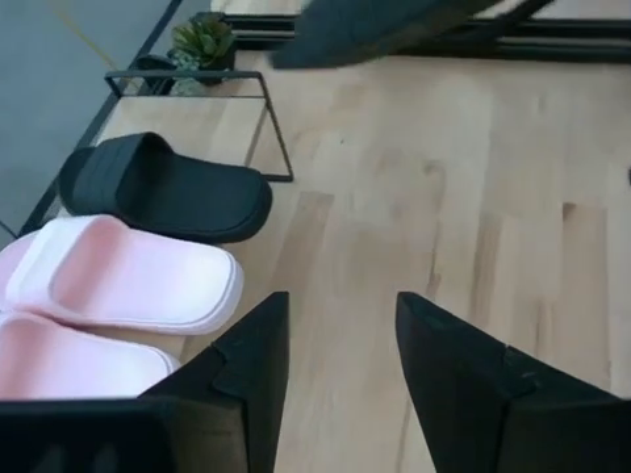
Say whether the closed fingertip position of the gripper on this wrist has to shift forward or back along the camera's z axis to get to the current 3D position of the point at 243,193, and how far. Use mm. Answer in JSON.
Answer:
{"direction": "forward", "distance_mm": 275}

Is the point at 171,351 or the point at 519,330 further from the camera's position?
the point at 519,330

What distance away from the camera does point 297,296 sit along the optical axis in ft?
1.72

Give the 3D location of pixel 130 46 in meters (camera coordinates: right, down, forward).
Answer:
(-1.053, -1.082, 2.397)

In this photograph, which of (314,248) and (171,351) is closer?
(171,351)

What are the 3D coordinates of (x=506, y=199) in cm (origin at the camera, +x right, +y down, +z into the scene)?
(24.3, -4.7, 54.3)

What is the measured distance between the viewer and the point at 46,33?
260.8 centimetres

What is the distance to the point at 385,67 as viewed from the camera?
0.69 metres

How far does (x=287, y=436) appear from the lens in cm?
44.7

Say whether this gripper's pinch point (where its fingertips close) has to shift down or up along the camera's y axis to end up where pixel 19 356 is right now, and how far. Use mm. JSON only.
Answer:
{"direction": "down", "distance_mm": 73}

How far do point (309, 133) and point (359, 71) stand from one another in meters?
0.15

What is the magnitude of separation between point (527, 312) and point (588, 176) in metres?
0.21

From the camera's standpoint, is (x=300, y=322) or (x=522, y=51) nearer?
(x=300, y=322)

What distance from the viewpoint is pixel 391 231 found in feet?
1.79

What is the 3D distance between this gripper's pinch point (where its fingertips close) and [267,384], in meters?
0.04

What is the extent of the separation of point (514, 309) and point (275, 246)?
297 mm

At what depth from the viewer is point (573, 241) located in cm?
50.1

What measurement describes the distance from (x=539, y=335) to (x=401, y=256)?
0.565ft

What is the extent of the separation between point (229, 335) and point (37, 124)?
2.62 meters

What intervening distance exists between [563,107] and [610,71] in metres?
0.10

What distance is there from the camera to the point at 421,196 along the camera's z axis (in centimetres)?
56.4

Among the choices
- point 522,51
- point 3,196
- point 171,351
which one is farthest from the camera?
point 3,196

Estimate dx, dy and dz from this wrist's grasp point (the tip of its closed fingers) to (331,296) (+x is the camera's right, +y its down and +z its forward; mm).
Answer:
(11, 52, 407)

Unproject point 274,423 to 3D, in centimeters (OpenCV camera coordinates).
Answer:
(-0.8, 3.7, 8.2)

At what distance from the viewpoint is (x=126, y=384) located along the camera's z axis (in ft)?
1.03

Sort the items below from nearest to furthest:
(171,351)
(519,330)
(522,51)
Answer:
1. (171,351)
2. (519,330)
3. (522,51)

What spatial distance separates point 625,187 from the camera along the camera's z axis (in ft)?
1.72
